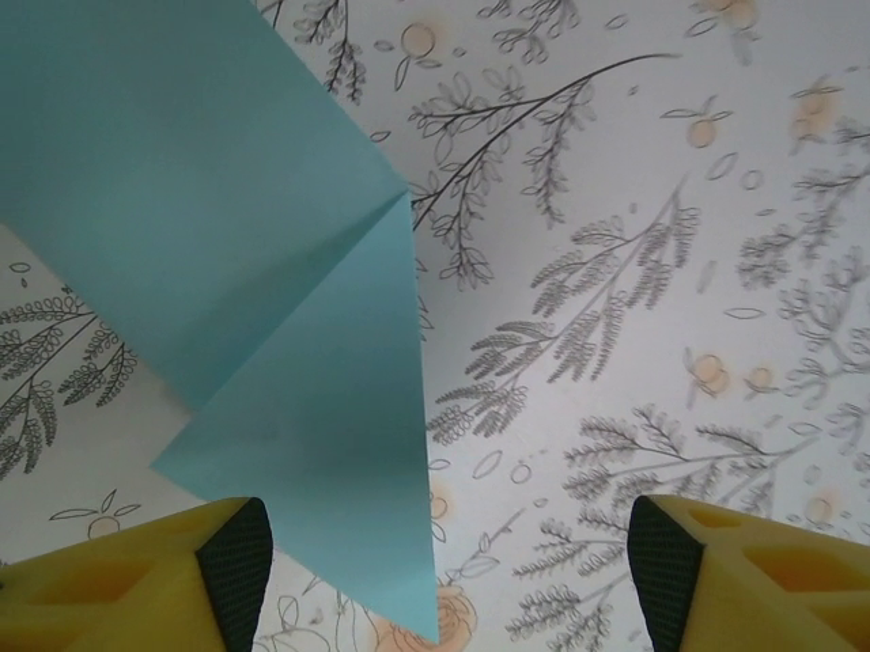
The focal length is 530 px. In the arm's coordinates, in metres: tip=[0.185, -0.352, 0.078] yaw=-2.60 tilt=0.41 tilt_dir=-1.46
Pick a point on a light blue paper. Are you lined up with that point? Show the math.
Light blue paper: pixel (185, 175)
Spot straight below the gripper: (414, 438)
Error right in the picture ≈ -0.058 m
Error up in the picture ≈ 0.072 m
Picture right, in the arm's axes = (cos(yaw), sin(yaw)) = (cos(-2.60), sin(-2.60)) = (-0.857, -0.516)
Picture up, in the arm's axes = (-sin(yaw), cos(yaw)) = (0.516, -0.857)
Move = error right · picture right + error up · picture up = -0.058 · (-0.857, -0.516) + 0.072 · (0.516, -0.857) = (0.087, -0.032) m
Goal = tip + move = (0.185, -0.352) + (0.087, -0.032) = (0.272, -0.384) m
Length of the move = √(0.087² + (-0.032)²) = 0.093 m
Lined up (within 0.02 m)? 0.093 ≥ 0.02, so no
